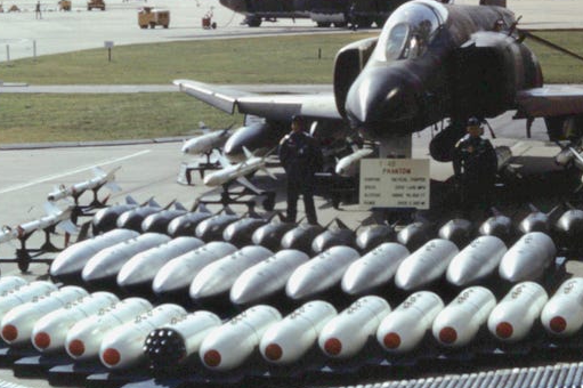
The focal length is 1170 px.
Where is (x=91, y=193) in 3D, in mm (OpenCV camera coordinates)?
(-5202, -15, 30533)

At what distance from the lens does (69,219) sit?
23.1 metres

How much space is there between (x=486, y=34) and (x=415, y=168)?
7056 mm

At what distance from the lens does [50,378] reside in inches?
621

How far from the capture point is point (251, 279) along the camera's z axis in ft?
58.3

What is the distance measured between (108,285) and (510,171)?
15526mm

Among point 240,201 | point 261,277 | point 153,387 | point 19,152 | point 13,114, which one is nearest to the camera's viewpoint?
point 153,387

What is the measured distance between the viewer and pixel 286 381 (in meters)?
15.4

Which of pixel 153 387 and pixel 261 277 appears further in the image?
pixel 261 277

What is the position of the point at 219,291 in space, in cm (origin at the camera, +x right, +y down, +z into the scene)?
(-110, 149, 1790)

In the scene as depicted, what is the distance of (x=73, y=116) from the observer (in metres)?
47.7

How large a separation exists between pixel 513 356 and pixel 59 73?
56.5m

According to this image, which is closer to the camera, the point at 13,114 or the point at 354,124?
the point at 354,124

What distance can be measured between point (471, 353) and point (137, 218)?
8.87 metres

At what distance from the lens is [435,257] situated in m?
18.4

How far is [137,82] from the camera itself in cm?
6265

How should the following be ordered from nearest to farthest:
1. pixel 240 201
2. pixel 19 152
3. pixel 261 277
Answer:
pixel 261 277
pixel 240 201
pixel 19 152

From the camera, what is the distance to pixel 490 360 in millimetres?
15869

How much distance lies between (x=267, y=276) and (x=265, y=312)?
1.61 metres

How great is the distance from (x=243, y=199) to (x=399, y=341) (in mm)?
13286

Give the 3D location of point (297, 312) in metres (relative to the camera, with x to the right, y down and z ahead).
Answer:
(0.08, 1.63, 16.15)

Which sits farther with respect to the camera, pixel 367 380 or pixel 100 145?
pixel 100 145

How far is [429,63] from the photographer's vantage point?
2496 centimetres
